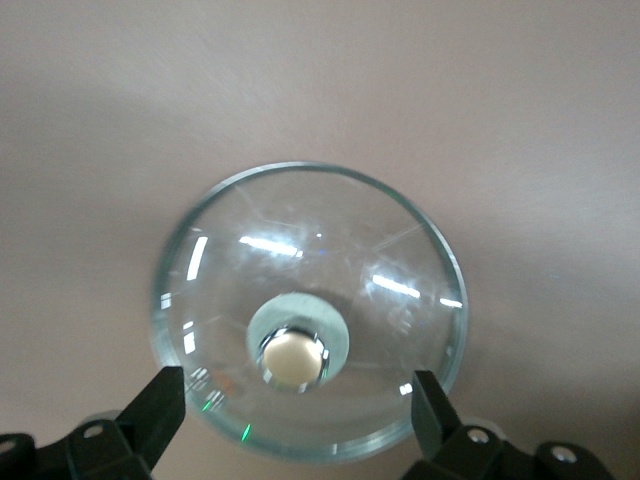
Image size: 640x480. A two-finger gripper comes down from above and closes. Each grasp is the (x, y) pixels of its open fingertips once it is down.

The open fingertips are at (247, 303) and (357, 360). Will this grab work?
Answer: Yes

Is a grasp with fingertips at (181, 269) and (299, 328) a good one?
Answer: No

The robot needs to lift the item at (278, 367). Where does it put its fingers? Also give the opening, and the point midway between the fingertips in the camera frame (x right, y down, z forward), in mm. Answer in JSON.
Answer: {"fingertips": [[238, 313], [363, 352]], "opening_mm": 90, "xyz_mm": [-15, 60, 265]}

